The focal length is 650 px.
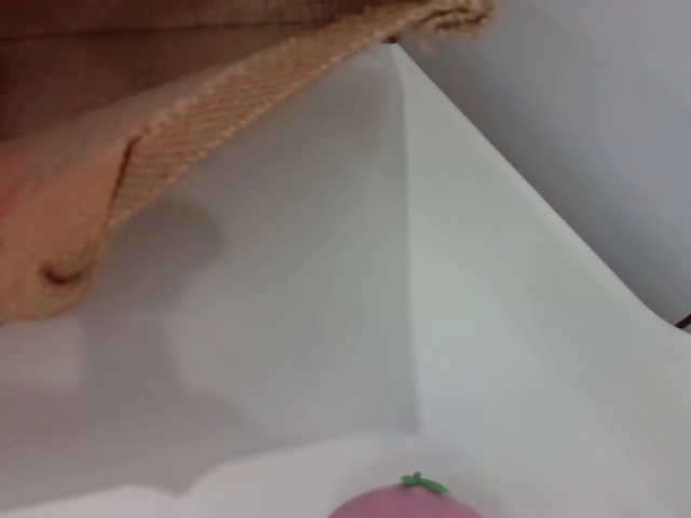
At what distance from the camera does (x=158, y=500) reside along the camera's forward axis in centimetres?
25.0

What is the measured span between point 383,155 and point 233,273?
107mm

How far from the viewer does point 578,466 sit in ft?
0.929

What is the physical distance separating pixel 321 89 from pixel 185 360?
0.173m

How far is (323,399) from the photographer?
0.280 m

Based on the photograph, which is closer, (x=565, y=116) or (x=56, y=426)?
(x=56, y=426)

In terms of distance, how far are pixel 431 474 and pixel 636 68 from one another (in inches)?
7.94

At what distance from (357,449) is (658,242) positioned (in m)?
0.187

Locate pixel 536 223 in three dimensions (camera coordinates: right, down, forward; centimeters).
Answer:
(9.7, -1.9, 34.6)

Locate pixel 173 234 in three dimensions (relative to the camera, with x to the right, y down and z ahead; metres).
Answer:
(-0.084, -0.012, 0.306)

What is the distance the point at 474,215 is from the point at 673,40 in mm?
118

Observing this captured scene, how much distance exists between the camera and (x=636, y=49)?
29.4cm

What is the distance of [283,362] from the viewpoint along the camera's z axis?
11.22 inches

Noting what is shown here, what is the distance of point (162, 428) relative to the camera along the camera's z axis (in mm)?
263

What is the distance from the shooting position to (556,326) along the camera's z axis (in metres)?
0.317

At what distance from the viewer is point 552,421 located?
11.50 inches

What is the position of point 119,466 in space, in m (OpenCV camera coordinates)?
(-0.090, 0.079, 0.253)

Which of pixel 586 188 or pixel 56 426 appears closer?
pixel 56 426

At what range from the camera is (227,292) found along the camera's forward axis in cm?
29.7

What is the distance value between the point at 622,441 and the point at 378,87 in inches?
8.80

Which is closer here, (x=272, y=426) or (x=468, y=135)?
(x=272, y=426)
